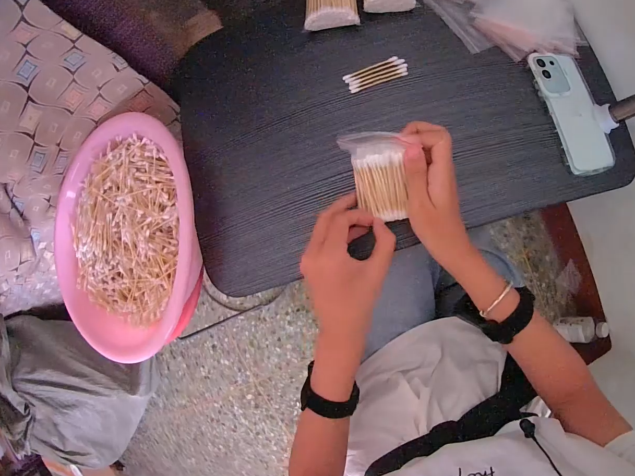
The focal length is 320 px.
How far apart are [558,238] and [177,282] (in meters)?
0.830

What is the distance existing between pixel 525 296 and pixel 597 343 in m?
0.557

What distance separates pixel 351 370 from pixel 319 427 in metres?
0.077

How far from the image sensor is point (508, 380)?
31.2 centimetres

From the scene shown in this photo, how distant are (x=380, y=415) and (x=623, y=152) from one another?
18.27 inches

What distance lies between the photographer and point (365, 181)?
0.290m

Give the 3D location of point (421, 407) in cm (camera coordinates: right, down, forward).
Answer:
(11.2, 19.6, 31.7)

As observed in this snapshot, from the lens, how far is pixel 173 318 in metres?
0.348

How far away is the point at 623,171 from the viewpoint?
0.254 metres

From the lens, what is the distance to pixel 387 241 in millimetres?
284

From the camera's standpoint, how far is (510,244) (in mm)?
726

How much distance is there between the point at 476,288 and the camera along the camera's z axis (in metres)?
0.276

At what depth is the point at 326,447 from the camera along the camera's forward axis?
0.945ft

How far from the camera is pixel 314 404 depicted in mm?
294

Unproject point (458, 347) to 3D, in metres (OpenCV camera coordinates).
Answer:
(0.186, 0.148, 0.383)

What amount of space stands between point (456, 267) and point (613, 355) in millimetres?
630

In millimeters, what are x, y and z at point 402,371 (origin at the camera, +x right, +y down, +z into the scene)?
(98, 163, 356)
